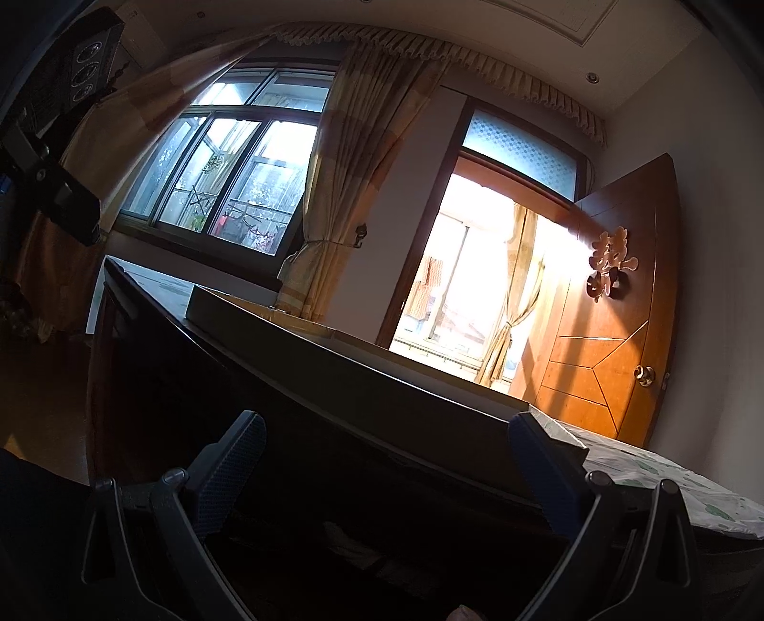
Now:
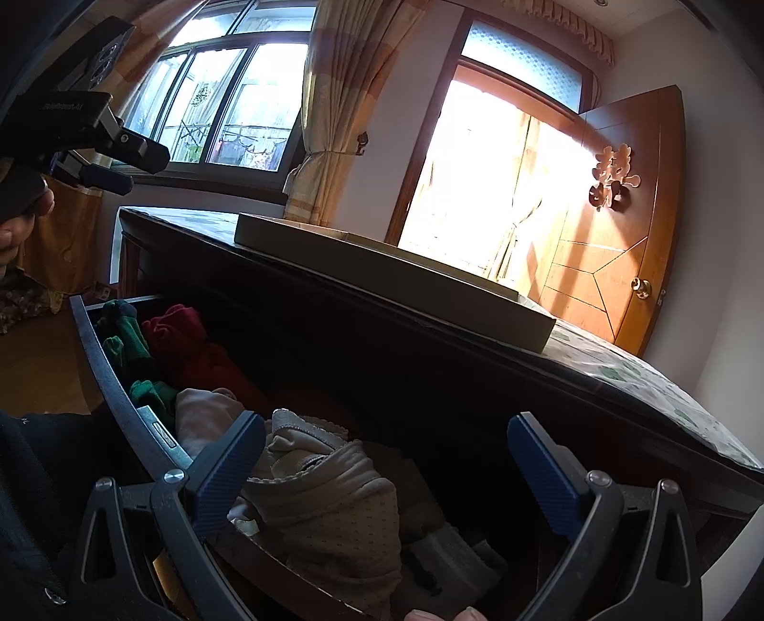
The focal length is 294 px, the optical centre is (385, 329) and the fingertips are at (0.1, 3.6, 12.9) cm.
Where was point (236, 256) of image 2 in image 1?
[182, 333]
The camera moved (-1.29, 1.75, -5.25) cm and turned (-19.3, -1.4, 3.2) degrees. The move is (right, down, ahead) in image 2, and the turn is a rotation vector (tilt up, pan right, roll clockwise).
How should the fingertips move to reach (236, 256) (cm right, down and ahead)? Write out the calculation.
Same point in image 1: (182, 333)
Lens distortion: too large to triangulate
Estimated depth: about 23.6 cm
Right of the camera: about -13.5 cm
Down from the camera: about -6.6 cm
Offset = (right, down, depth) - fingertips = (-13.5, -6.6, 23.6) - (0.1, 3.6, 12.9) = (-13.6, -10.2, 10.7) cm
Between the fingers? no
